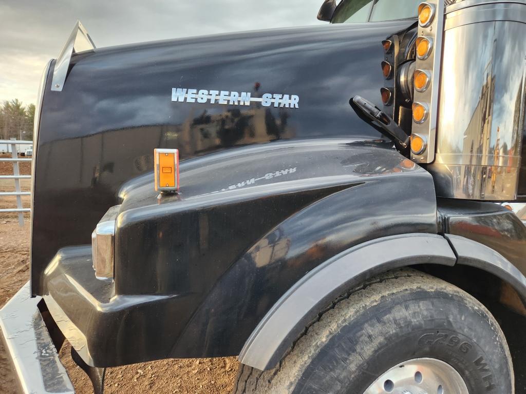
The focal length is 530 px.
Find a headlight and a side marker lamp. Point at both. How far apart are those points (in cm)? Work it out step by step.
Headlight: at (105, 244), depth ~ 198.8 cm
Side marker lamp: at (166, 170), depth ~ 206.4 cm
Gap in the image plane ~ 36.2 cm
Depth gap = 206.4 - 198.8 = 7.6 cm
Straight-line distance = sqrt(gap in the image plane**2 + depth gap**2) = sqrt(36.2**2 + 7.6**2) = 37.0 cm
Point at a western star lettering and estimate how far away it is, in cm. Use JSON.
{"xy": [233, 98], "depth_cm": 256.8}
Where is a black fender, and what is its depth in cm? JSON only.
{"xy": [309, 244], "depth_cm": 204.4}
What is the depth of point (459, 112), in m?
2.275
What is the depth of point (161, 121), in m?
2.528
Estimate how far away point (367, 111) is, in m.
2.598
